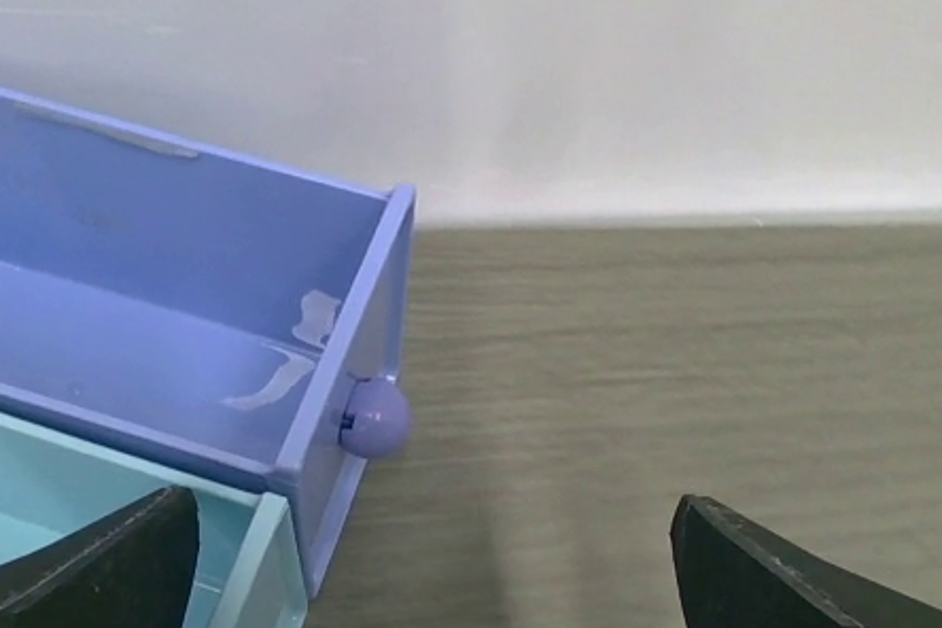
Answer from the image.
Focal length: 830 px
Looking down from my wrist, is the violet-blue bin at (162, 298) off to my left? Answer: yes
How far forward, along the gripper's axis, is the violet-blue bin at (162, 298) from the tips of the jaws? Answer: 98 millimeters
